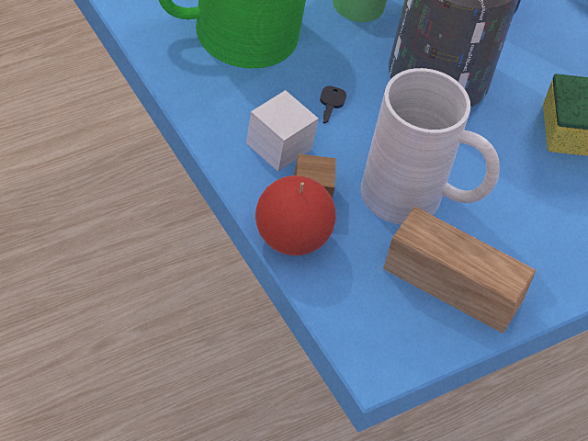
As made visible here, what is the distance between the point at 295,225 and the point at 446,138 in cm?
12.8

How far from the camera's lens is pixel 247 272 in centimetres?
220.9

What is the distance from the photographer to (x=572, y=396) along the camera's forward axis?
2.149 meters

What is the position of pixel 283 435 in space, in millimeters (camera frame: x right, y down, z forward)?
(-14, 284, 2050)

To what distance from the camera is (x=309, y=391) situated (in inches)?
82.58

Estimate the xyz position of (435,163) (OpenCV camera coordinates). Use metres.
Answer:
(0.106, -0.042, 1.160)

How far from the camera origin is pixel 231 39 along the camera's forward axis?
4.179 feet

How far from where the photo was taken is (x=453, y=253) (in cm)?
114.9

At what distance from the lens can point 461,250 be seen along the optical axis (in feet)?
3.778

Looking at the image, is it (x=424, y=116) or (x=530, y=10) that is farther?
(x=530, y=10)

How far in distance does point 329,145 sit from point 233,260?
977mm

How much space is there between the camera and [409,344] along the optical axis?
1.143 metres

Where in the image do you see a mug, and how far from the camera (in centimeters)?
(419,153), 114.8 centimeters

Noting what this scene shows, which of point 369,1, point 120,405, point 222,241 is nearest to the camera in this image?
point 369,1

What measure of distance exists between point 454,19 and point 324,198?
0.182m

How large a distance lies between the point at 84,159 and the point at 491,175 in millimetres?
1223

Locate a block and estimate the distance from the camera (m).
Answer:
(458, 269), 1.140 m

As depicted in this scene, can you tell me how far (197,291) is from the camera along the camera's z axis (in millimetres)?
2176

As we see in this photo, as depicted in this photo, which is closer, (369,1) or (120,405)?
(369,1)
